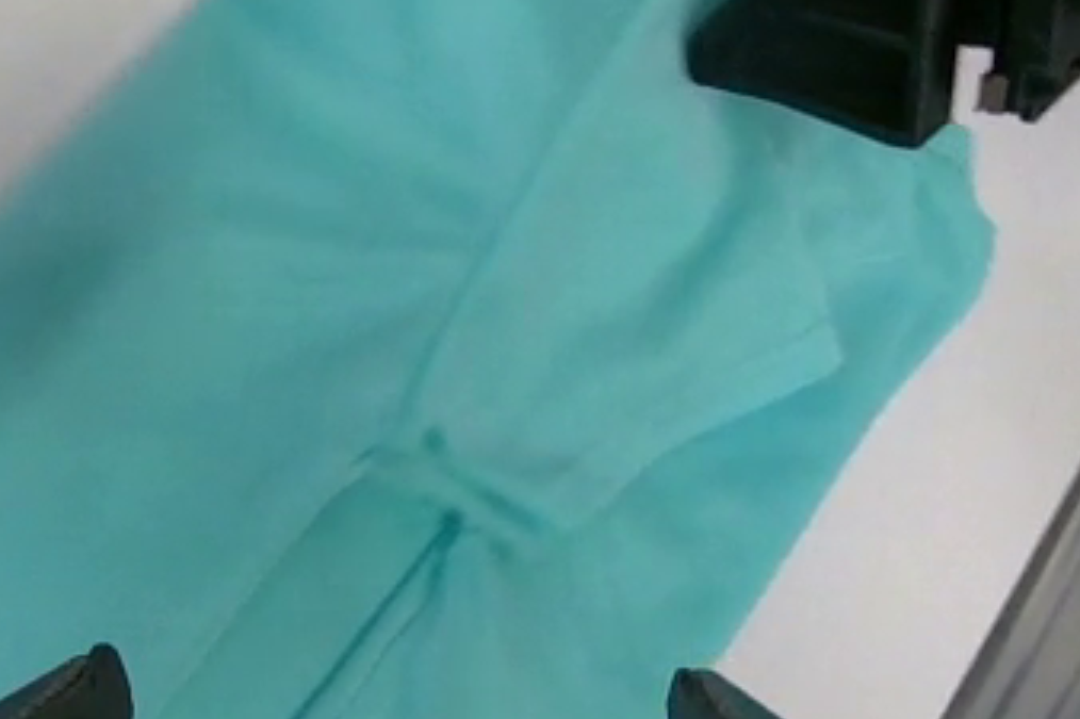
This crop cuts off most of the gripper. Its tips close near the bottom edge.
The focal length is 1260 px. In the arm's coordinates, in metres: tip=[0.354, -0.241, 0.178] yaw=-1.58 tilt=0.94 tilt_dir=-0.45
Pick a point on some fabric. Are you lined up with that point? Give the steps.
Fabric: at (416, 365)
Spot straight below the gripper: (73, 576)
Gap right in the picture ≈ 0.089 m
Gap up in the picture ≈ 0.052 m
Picture right, in the arm's axes = (cos(yaw), sin(yaw)) = (cos(-1.58), sin(-1.58)) = (-0.009, -1.000)
Picture up, in the arm's axes = (-sin(yaw), cos(yaw)) = (1.000, -0.009)
Move = gap right × picture right + gap up × picture up = 0.089 × (-0.009, -1.000) + 0.052 × (1.000, -0.009) = (0.051, -0.089) m
Goal = tip + move = (0.354, -0.241) + (0.051, -0.089) = (0.405, -0.330) m
Length of the move = √(0.051² + (-0.089)²) = 0.103 m
Lined up (within 0.02 m)? 0.103 ≥ 0.02, so no
